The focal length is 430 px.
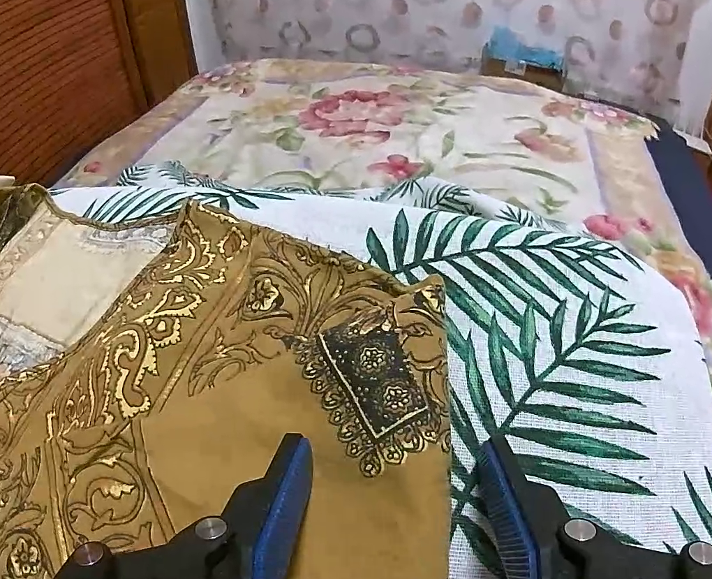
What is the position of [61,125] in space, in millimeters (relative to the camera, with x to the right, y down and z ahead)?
(-752, -439, 866)

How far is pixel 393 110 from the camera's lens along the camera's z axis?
3.125 ft

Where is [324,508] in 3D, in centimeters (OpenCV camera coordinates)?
(-0.9, 5.9, 10.7)

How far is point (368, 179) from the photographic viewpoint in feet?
2.41

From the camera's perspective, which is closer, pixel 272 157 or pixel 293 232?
pixel 293 232

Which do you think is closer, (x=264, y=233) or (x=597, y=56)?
(x=264, y=233)

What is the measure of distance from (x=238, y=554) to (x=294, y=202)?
0.18 meters

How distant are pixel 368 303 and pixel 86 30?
121.6cm

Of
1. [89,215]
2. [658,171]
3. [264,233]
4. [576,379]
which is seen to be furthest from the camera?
[658,171]

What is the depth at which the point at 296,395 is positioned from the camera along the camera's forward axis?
5.22 inches

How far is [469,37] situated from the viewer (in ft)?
5.06

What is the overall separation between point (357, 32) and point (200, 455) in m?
1.95

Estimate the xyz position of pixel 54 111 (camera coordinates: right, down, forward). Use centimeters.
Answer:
(-75.9, -46.8, 83.2)

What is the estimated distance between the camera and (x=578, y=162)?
0.77 meters

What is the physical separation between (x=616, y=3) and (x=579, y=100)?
76.2 cm

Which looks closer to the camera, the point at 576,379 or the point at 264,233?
the point at 576,379

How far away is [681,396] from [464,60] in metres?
1.83

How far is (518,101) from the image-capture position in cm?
97.1

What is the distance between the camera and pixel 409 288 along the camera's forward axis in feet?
0.54

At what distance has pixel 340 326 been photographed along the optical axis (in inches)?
5.66

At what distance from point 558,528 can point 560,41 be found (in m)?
1.87

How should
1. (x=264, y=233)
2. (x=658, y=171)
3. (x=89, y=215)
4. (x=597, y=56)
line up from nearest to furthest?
(x=264, y=233) < (x=89, y=215) < (x=658, y=171) < (x=597, y=56)

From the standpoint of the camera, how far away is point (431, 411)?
11.9 cm
